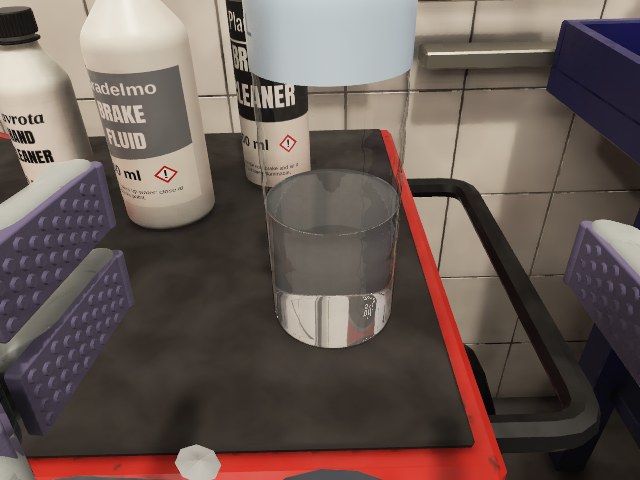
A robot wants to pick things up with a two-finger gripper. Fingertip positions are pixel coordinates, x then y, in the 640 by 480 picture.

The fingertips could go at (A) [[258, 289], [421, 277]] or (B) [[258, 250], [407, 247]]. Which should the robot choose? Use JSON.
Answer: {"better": "B", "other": "slips"}

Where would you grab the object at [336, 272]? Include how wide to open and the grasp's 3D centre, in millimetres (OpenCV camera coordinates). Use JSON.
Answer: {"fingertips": [[260, 242], [405, 241]], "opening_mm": 90, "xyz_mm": [8, 1, 305]}

